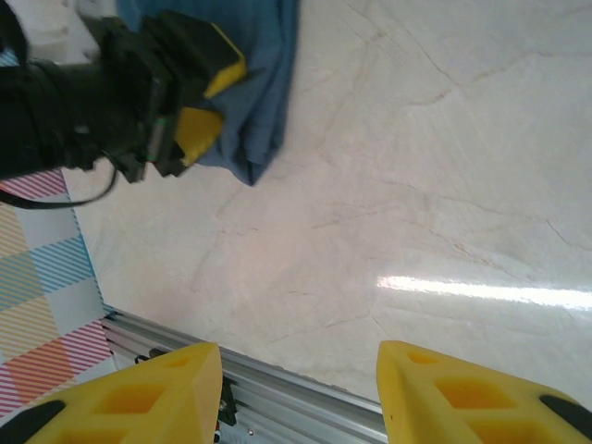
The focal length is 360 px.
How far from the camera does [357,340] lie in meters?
0.304

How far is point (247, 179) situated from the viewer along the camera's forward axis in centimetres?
31.8

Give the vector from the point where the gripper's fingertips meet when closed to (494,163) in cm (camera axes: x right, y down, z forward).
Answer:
(11.1, -6.8, 10.8)

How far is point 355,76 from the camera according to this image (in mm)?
238

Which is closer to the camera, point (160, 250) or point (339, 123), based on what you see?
point (339, 123)

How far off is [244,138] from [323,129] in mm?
70

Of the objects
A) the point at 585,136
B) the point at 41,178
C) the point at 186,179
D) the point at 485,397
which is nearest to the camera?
the point at 485,397

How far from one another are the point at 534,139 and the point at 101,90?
0.765 feet

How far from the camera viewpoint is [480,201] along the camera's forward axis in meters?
0.211

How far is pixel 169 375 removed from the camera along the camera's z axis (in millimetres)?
73

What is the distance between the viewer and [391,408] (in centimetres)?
7.9

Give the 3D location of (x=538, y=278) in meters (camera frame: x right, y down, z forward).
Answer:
(0.139, 0.031, 0.202)

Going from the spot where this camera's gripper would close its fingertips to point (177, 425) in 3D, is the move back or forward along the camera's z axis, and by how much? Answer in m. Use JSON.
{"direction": "back", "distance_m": 0.031}

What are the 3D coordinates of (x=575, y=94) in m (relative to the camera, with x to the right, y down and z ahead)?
(0.134, -0.061, 0.170)

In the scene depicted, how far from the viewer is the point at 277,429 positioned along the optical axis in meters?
0.425

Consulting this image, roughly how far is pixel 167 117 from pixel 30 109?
0.224ft

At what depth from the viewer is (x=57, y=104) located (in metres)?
0.182

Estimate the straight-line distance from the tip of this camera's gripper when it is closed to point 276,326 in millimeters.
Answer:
285

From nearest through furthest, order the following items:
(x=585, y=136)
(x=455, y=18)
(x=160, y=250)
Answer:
(x=585, y=136) < (x=455, y=18) < (x=160, y=250)

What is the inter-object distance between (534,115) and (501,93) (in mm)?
19

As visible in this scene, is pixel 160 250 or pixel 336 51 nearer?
pixel 336 51

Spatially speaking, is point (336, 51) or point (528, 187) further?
point (336, 51)

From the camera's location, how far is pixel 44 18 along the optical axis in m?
0.498

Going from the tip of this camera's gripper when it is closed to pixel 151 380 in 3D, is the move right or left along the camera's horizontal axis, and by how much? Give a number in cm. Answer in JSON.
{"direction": "left", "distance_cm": 2.9}

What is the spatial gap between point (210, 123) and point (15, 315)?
1.942 feet

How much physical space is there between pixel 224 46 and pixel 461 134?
0.522 ft

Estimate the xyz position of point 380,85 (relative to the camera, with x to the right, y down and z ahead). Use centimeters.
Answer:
(5.6, -8.7, 22.9)
